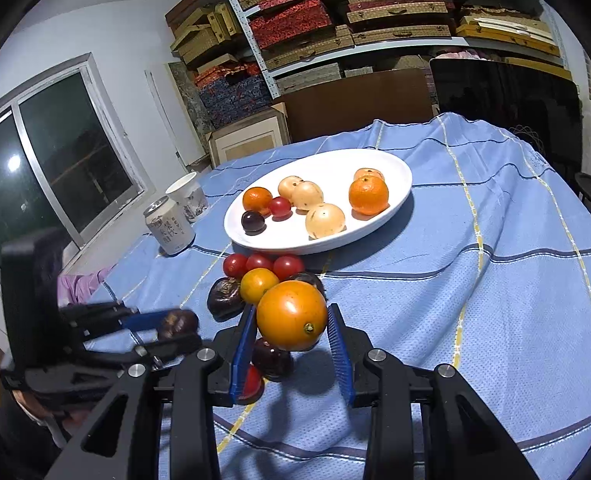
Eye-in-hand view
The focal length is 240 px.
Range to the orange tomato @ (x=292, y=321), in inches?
4.2 in
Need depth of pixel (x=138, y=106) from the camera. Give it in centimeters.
108.7 cm
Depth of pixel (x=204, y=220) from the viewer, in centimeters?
43.2 cm
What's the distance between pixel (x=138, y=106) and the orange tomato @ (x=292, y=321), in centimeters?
166.5 cm
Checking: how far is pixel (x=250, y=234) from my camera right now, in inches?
12.0 in
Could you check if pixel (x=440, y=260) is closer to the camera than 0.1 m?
Nope
